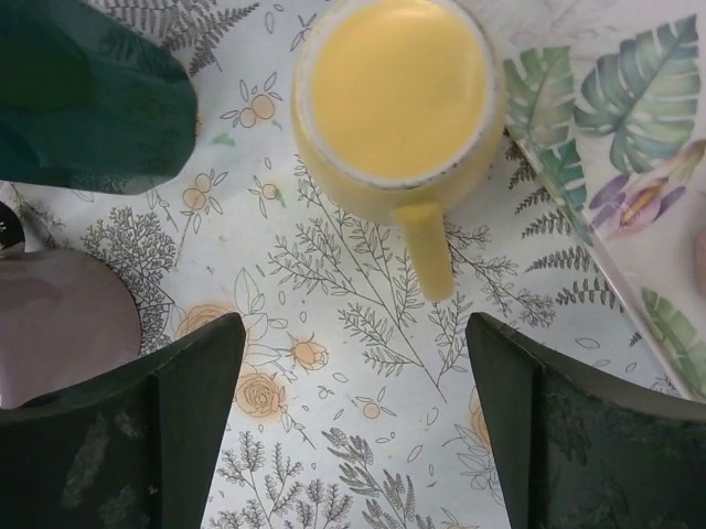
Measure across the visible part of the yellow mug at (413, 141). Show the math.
Physical size ≈ 6.2 cm
Endpoints: (291, 103), (489, 165)
Size in pixels = sqrt((489 - 291)^2 + (165 - 103)^2) = 207 px
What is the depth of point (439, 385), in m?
0.236
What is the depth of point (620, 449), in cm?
6.2
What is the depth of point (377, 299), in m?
0.232
